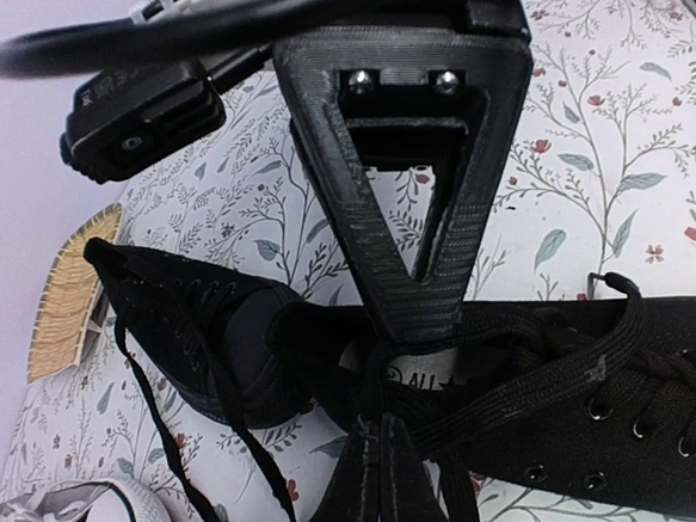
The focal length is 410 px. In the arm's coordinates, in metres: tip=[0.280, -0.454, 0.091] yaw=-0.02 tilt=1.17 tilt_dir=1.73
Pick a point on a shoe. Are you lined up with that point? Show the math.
Shoe: pixel (110, 498)
Going straight down, the gripper lands at: (431, 454)
Error right in the picture ≈ -0.196 m
Error up in the picture ≈ -0.036 m
Picture right, in the arm's axes = (cos(yaw), sin(yaw)) = (cos(-0.02), sin(-0.02)) = (1.000, -0.020)
Picture up, in the arm's axes = (-sin(yaw), cos(yaw)) = (0.020, 1.000)
Move = error right * picture right + error up * picture up = -0.196 * (1.000, -0.020) + (-0.036) * (0.020, 1.000) = (-0.197, -0.032) m
Goal = tip + move = (0.280, -0.454) + (-0.197, -0.032) = (0.083, -0.486) m
Distance to move = sqrt((-0.197)^2 + (-0.032)^2) = 0.200 m
Lined up (within 0.02 m)? 0.200 >= 0.02, so no
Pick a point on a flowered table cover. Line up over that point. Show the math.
Flowered table cover: pixel (633, 178)
Going straight down, the gripper lands at: (431, 454)
Error right in the picture ≈ 0.119 m
Error up in the picture ≈ 0.125 m
Picture right, in the arm's axes = (cos(yaw), sin(yaw)) = (cos(-0.02), sin(-0.02)) = (1.000, -0.020)
Picture up, in the arm's axes = (-sin(yaw), cos(yaw)) = (0.020, 1.000)
Move = error right * picture right + error up * picture up = 0.119 * (1.000, -0.020) + 0.125 * (0.020, 1.000) = (0.121, 0.123) m
Goal = tip + move = (0.280, -0.454) + (0.121, 0.123) = (0.401, -0.331) m
Distance to move = sqrt(0.121^2 + 0.123^2) = 0.173 m
Lined up before moving (within 0.02 m)? 0.173 >= 0.02, so no
